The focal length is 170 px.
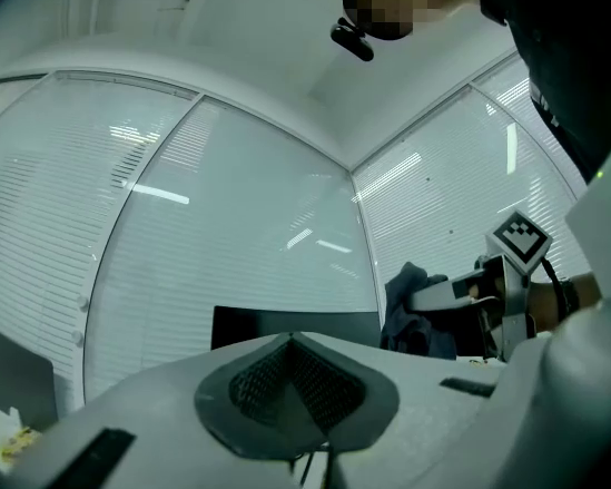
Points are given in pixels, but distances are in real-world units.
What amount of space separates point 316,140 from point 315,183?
20.43 inches

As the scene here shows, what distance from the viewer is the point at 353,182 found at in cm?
142.2

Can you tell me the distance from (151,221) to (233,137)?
0.612 m

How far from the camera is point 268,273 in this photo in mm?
611

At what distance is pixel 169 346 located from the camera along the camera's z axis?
0.323 metres

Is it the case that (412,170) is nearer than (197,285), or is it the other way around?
(197,285)

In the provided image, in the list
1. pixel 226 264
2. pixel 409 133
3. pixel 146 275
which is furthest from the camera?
pixel 409 133

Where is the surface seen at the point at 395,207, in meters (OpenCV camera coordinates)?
(0.615, -0.250, 1.083)

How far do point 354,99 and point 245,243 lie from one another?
219.7 cm

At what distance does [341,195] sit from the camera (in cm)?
119.9

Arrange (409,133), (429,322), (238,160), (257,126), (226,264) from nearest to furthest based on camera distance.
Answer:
1. (429,322)
2. (226,264)
3. (238,160)
4. (257,126)
5. (409,133)

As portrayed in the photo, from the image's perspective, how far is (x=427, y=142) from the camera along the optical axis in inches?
37.54

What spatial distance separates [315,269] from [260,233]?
11.80 inches

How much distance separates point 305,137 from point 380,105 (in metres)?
0.951

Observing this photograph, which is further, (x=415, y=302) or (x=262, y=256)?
(x=262, y=256)

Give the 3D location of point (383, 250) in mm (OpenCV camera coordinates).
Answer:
(522, 35, 1089)

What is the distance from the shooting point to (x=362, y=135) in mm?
1458

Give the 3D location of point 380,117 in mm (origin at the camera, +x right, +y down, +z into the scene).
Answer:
(724, -1187, 1328)

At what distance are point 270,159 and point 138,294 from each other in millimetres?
861

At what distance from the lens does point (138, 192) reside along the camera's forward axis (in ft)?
1.282

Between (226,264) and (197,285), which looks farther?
(226,264)

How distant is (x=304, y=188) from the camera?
94.8 cm

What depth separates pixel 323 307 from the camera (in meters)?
0.721
